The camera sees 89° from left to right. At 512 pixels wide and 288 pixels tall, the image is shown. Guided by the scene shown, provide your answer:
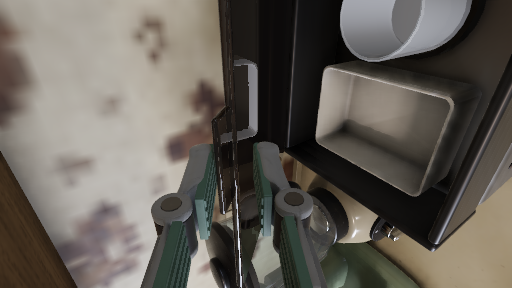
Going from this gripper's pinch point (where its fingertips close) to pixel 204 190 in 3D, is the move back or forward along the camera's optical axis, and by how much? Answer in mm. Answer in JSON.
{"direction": "back", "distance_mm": 27}

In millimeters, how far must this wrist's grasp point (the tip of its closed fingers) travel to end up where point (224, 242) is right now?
247

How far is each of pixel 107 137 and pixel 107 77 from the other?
103 millimetres

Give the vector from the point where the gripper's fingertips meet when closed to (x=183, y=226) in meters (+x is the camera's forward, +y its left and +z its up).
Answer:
(-0.042, 0.015, -0.012)

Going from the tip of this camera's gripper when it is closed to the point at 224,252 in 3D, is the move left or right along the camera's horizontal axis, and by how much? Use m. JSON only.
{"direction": "left", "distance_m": 0.032}

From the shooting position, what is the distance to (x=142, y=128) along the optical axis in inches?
18.87

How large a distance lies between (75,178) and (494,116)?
0.55 meters

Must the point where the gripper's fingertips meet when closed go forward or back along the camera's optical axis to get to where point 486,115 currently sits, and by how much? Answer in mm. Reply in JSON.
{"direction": "forward", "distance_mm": 46}

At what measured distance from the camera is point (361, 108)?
365mm

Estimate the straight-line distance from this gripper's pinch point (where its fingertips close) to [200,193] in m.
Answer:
0.03

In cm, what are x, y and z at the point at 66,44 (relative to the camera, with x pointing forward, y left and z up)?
(37.0, 26.7, 14.0)

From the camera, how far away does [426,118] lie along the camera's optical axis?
297mm

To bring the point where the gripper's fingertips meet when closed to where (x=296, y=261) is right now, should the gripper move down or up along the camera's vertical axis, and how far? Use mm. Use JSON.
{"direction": "down", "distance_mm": 18}

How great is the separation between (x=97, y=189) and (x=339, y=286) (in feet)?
2.06

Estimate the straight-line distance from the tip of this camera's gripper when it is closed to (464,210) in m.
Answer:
0.23

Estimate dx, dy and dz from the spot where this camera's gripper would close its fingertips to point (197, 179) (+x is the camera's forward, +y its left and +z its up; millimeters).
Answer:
(-23, 14, 2)

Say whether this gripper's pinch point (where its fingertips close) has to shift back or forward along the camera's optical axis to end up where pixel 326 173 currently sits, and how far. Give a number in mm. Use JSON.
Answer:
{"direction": "forward", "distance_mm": 202}

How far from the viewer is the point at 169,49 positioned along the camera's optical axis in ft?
1.47

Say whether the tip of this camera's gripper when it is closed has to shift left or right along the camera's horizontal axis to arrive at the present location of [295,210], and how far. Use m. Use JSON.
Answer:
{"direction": "right", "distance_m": 0.025}

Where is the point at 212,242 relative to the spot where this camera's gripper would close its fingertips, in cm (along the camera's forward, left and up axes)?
(26.5, 5.5, -13.3)
